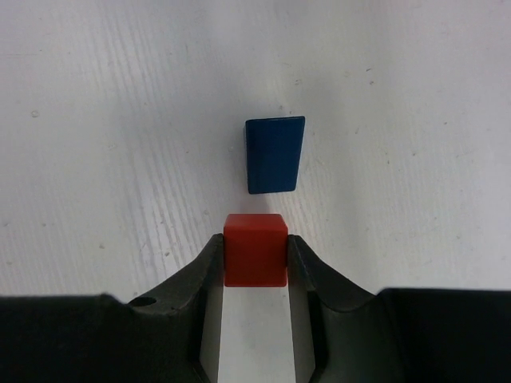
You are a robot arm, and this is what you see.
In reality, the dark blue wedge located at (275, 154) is 30 millimeters wide.
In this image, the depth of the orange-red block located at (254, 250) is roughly 142 millimeters.
